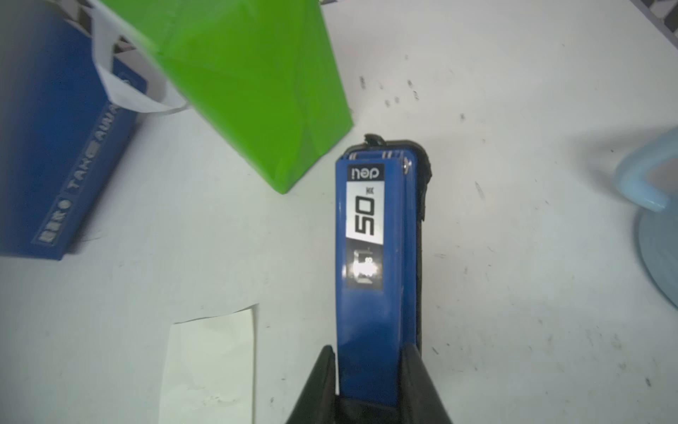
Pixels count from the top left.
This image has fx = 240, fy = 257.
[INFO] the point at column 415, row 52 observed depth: 29.2 centimeters
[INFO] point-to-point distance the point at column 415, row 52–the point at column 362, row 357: 32.8 centimeters
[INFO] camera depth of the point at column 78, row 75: 23.3 centimeters
